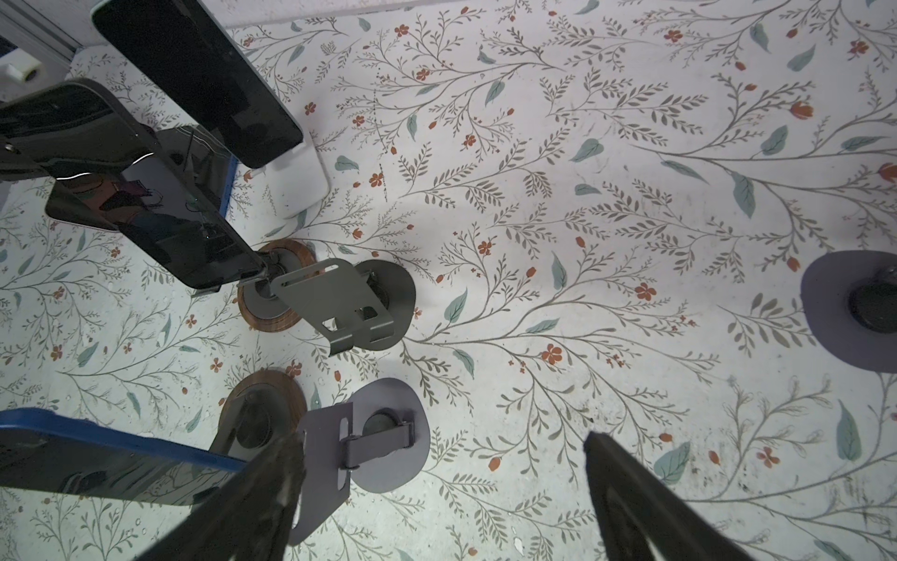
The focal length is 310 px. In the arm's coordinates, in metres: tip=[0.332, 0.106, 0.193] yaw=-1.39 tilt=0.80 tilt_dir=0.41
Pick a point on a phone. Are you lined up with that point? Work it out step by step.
Phone: at (166, 36)
Going straight down, the gripper lands at: (492, 404)
Gap right in the image ~ -0.219 m
Gap up in the image ~ 0.252 m
Image right, in the arm's axes = (cos(yaw), sin(yaw)) = (cos(-1.39), sin(-1.39)) = (0.180, -0.984)
Image up, in the arm's axes = (-sin(yaw), cos(yaw)) = (0.984, 0.180)
Move = gap right * image right + gap up * image up = -0.219 * (0.180, -0.984) + 0.252 * (0.984, 0.180) = (0.209, 0.261) m
Goal = tip + move = (0.332, 0.106) + (0.209, 0.261) = (0.541, 0.367) m
Distance to move = sqrt(0.209**2 + 0.261**2) = 0.334 m
Lined up (within 0.02 m)? 0.334 >= 0.02, so no
